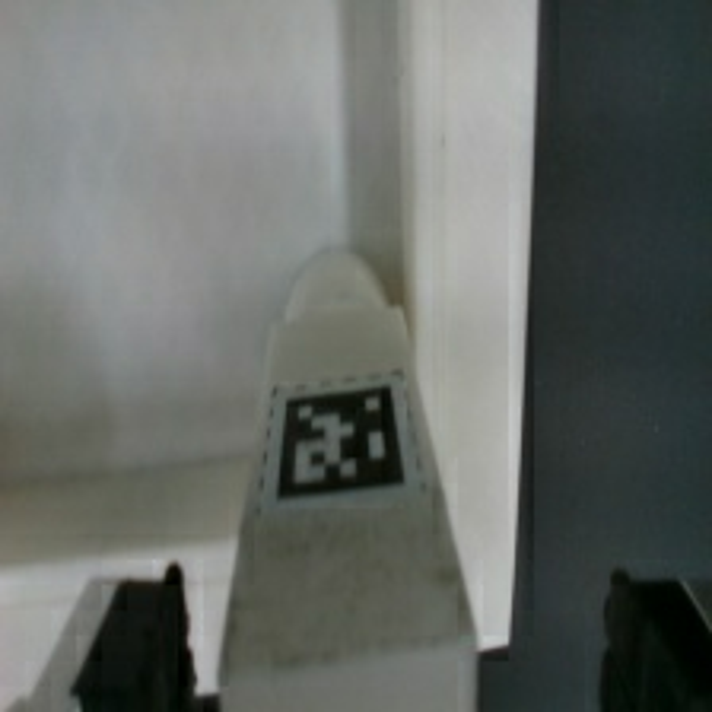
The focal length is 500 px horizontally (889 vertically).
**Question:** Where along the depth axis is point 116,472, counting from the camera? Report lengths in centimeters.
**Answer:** That's 15.4 centimeters.

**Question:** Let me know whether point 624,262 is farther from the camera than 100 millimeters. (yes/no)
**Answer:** yes

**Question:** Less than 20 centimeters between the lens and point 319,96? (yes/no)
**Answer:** yes

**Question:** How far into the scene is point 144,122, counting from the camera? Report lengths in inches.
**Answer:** Approximately 5.3 inches.

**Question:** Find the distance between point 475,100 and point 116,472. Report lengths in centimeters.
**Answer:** That's roughly 12.0 centimeters.

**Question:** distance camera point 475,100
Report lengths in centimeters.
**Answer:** It's 11.3 centimeters away.

